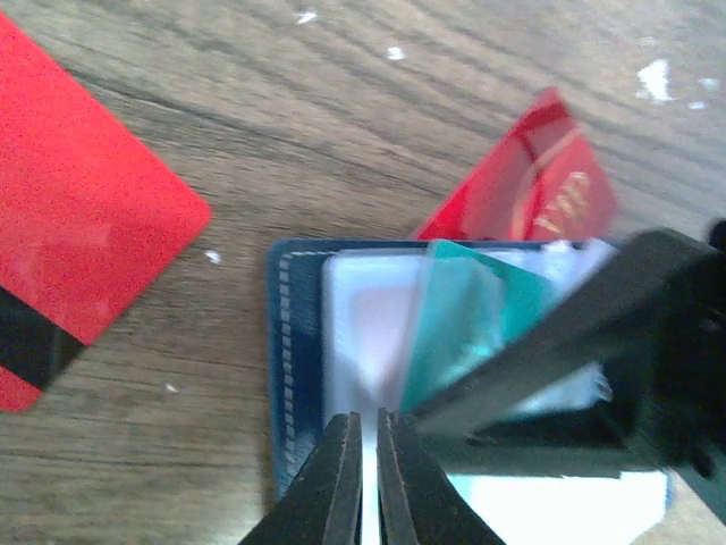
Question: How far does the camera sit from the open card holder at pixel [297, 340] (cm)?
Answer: Its depth is about 10.1 centimeters.

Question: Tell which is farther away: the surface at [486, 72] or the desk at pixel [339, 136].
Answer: The surface at [486, 72].

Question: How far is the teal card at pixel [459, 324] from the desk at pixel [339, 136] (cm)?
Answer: Just about 5.6 centimeters.

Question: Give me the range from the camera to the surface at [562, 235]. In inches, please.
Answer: The depth is 5.9 inches.

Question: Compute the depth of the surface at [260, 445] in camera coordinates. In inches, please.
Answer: About 4.1 inches from the camera.

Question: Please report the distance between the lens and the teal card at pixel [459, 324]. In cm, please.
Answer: It's about 11.4 centimeters away.

